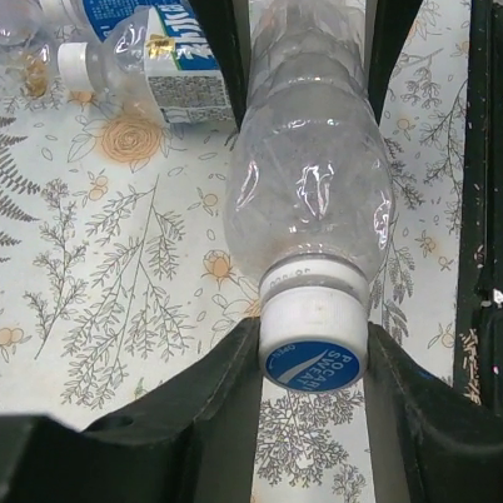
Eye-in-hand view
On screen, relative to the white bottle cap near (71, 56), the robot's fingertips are lower.
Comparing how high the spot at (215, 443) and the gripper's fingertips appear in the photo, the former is lower.
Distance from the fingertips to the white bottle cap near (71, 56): 27.1 centimeters.
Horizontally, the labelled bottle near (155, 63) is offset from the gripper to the left.
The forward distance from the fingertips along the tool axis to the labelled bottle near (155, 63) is 20.1 centimeters.
